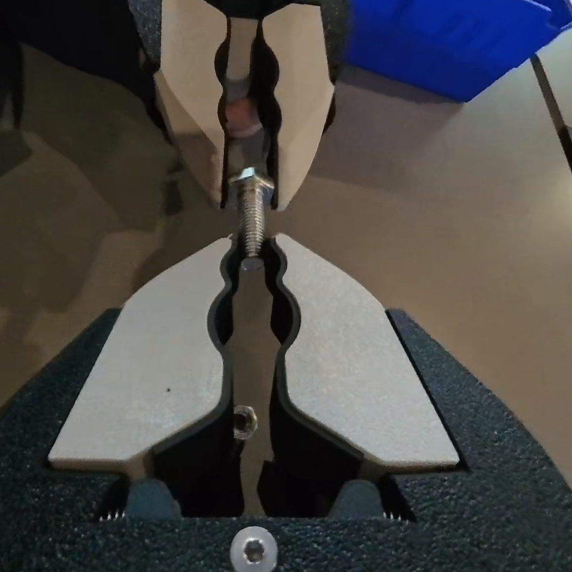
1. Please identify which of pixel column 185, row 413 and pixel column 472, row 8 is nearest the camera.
pixel column 185, row 413
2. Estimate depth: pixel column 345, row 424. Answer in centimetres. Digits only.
6.9
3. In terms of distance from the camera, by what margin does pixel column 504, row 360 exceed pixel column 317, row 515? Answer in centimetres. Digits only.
9.8
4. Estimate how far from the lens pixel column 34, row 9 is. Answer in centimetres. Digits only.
22.2
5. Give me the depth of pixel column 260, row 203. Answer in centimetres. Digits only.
13.8
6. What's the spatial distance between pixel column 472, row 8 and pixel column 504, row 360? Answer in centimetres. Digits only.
26.9
